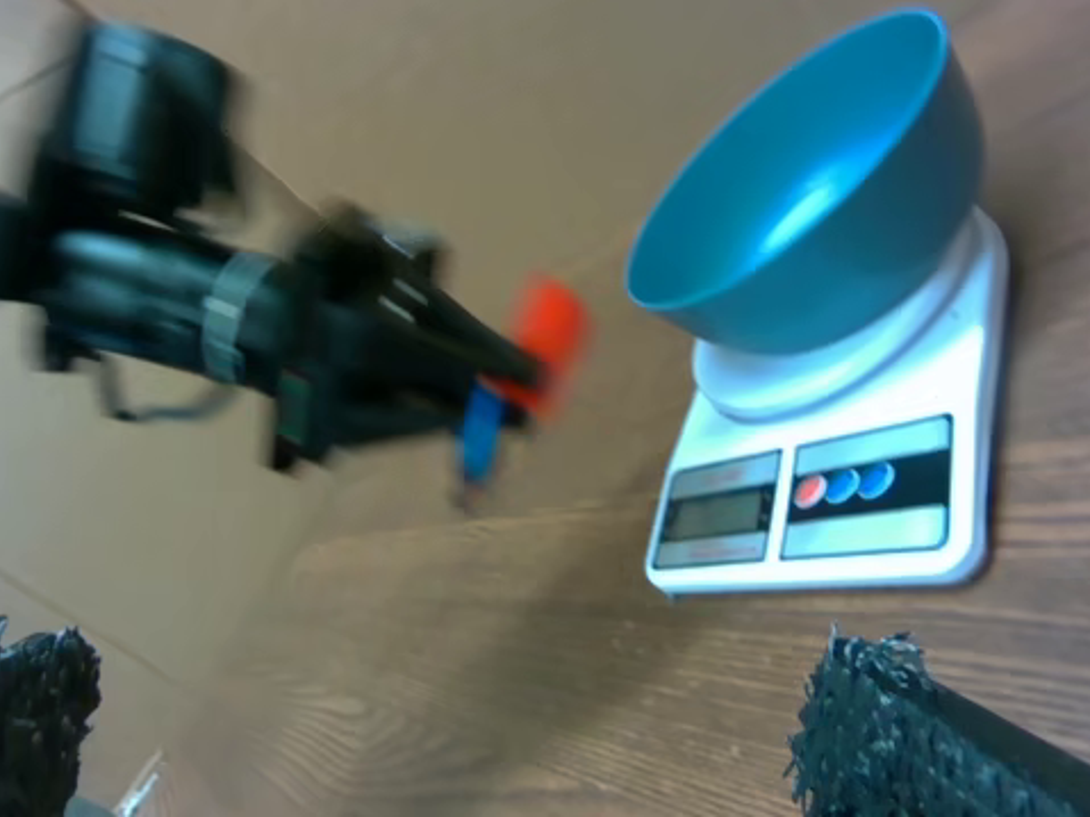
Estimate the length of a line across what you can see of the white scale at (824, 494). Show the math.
Real size ≈ 13.2 cm
Opposite edges: (698, 393), (993, 415)
Size in the image = √((993 − 698)² + (415 − 393)²) = 296 px
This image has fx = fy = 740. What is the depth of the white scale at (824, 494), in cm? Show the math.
Depth = focal length × real size ÷ size in the image = 740 × 13.2 ÷ 296 = 33.0 cm
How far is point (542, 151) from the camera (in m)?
0.764
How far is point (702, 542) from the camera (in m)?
0.345
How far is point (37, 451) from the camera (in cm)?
88.1
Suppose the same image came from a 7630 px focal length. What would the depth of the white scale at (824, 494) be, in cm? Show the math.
Depth = focal length × real size ÷ size in the image = 7630 × 13.2 ÷ 296 = 340.3 cm
